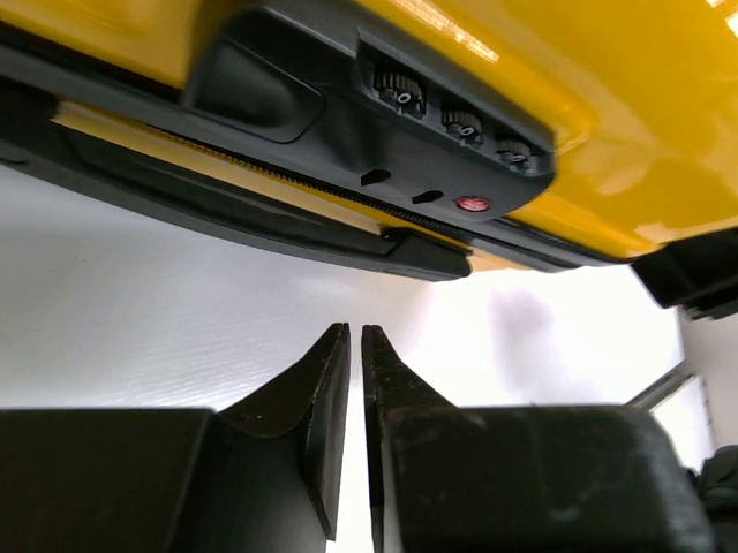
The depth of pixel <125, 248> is 20.6cm.
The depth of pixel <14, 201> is 18.1cm.
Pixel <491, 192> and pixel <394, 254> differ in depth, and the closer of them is pixel <491, 192>.
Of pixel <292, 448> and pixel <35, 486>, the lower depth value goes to pixel <35, 486>.
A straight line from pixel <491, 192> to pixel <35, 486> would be 10.2cm long.
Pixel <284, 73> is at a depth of 7.8cm.
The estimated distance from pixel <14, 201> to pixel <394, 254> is 15.6cm.
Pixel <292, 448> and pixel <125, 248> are 18.0cm apart.
